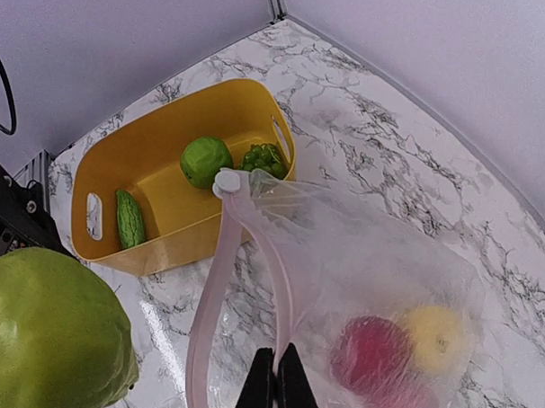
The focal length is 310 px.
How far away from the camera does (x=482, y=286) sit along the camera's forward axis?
326 millimetres

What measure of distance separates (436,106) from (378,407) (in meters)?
0.465

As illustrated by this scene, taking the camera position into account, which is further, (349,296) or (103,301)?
(349,296)

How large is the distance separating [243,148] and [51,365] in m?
0.454

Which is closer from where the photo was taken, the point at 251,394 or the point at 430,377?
the point at 251,394

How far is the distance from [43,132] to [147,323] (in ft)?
1.928

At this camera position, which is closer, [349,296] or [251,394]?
[251,394]

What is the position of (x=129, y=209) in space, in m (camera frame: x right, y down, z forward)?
(-0.219, 0.009, 0.443)

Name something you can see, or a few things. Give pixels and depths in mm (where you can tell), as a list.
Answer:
- small round green fruit [206, 160]: 416 mm
- clear zip-top bag [372, 261]
- white slider [227, 182]
- pale pink zipper [215, 297]
- bumpy green gourd [130, 219]: 432 mm

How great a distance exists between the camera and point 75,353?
0.223 ft

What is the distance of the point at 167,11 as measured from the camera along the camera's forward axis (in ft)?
1.937

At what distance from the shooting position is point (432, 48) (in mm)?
399

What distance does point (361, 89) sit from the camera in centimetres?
51.9

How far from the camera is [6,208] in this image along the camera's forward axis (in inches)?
3.69

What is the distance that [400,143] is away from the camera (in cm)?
45.0

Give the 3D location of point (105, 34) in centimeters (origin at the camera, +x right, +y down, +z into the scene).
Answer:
(-37.2, -38.0, 55.3)

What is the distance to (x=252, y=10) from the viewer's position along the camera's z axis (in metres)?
0.693

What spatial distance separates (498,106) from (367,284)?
0.316m
